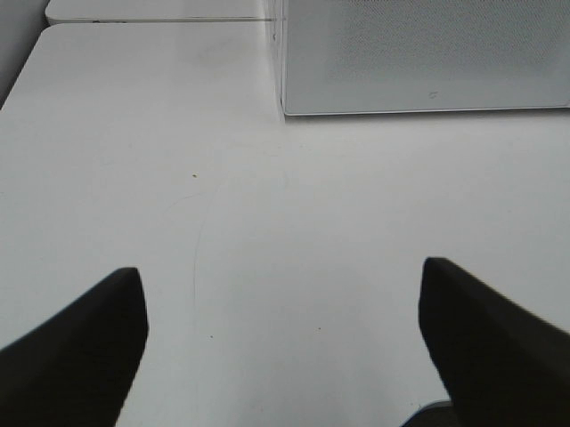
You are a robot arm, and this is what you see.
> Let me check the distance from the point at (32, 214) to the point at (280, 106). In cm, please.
Estimated: 31.0 centimeters.
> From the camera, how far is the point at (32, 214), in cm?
I'd estimate 45.5 centimeters.
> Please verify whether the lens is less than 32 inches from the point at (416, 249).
Yes.
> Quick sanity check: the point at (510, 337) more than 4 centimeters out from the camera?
Yes.
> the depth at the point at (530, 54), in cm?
Depth: 49.7 centimeters.
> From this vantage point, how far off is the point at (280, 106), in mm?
The camera is 572 millimeters from the point at (280, 106).
